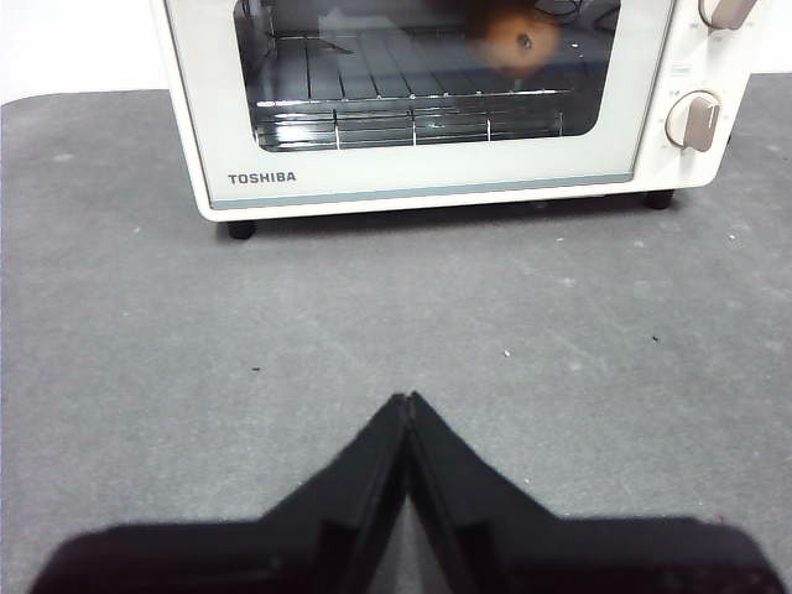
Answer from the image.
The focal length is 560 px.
Query: what's the in-plane offset to the oven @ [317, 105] from the tool tip's line
(Unit: centimetres)
Result: 5.4 centimeters left, 6.1 centimeters up
Query: Does the TCP fall short of the oven after 20 centimeters along its heading?
Result: Yes
